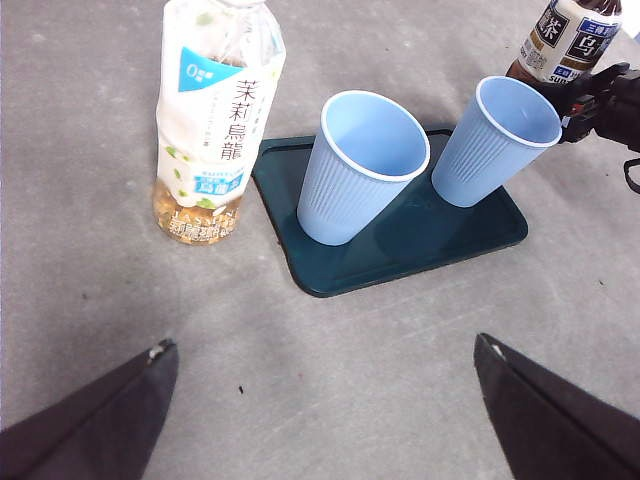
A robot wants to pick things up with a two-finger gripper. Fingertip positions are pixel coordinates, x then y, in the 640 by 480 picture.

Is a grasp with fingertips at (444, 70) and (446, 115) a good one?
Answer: No

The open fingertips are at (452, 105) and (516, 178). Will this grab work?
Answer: Yes

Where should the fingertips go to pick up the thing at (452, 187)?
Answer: [[464, 97], [542, 158]]

